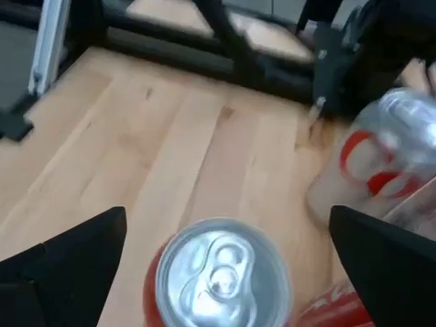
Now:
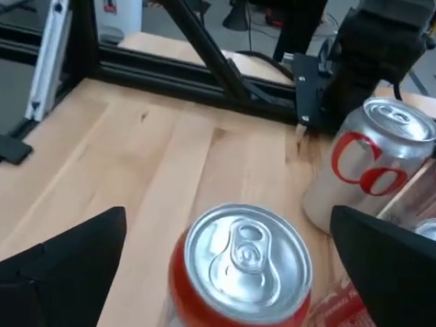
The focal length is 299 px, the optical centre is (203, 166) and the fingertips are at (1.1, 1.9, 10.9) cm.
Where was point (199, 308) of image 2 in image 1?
out of view
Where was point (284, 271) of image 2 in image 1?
[262, 296]
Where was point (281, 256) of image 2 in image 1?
[261, 280]
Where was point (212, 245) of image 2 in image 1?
[189, 265]
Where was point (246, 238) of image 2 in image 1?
[225, 259]
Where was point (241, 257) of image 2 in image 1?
[216, 281]
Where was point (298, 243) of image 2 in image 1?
[280, 268]
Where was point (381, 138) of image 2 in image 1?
[397, 139]
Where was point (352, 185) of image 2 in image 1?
[360, 185]
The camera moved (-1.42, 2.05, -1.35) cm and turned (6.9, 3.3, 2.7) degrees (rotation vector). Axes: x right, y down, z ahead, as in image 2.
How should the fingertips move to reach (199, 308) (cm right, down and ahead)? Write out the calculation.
Same point in image 1: out of view, so can't triangulate
Estimated depth ≈ 11.4 cm
Right of the camera = (x - centre x) * depth / focal length = (199 - 203) * 11.4 / 299 = -0.2 cm
Down from the camera = (y - centre y) * depth / focal length = (308 - 166) * 11.4 / 299 = 5.4 cm
From the fingertips = (right, down, depth) - fingertips = (-0.2, 5.4, 11.4) - (1.1, 1.9, 10.9) = (-1.3, 3.5, 0.5) cm
Between the fingers? no
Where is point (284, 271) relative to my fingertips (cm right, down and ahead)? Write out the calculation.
Same point in image 1: (262, 296)
Lens distortion: small
With the camera's turn undone = (262, 296) rotated by (-6.9, -3.3, -2.7) degrees = (255, 337)
Shift in y = 337 - 271 = 66 px
Pixels from centre = 337 - 166 = 171 px
Depth = (focal length * move down - pixels from centre * move ahead) / shift = (299 * 2.05 - 171 * (-1.35)) / 66 = (612.95 - (-230.85)) / 66 = 843.8 / 66 = 12.8 cm
Right of the camera = (x - centre x) * depth / focal length = (284 - 203) * 12.8 / 299 = 3.5 cm
Down from the camera = (y - centre y) * depth / focal length = (271 - 166) * 12.8 / 299 = 4.5 cm
From the fingertips = (right, down, depth) - fingertips = (3.5, 4.5, 12.8) - (1.1, 1.9, 10.9) = (2.4, 2.6, 1.9) cm
Between the fingers? no
